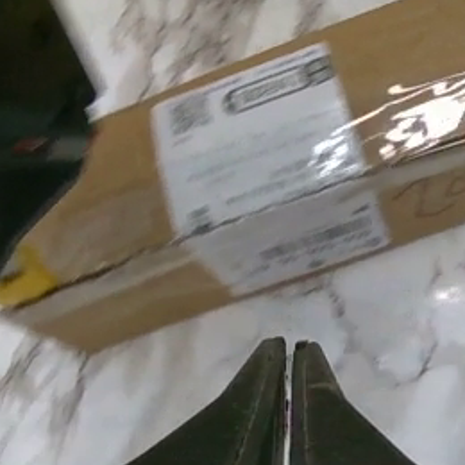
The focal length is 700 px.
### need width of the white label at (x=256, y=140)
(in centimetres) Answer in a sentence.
The width of the white label at (x=256, y=140) is 7.6 centimetres.

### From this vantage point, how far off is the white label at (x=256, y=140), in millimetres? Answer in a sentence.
The estimated depth of the white label at (x=256, y=140) from the camera is 269 millimetres.

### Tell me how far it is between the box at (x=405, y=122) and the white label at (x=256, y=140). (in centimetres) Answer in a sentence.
The direct distance between the box at (x=405, y=122) and the white label at (x=256, y=140) works out to 5.7 centimetres.

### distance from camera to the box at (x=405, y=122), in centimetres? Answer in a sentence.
The depth of the box at (x=405, y=122) is 25.9 centimetres.

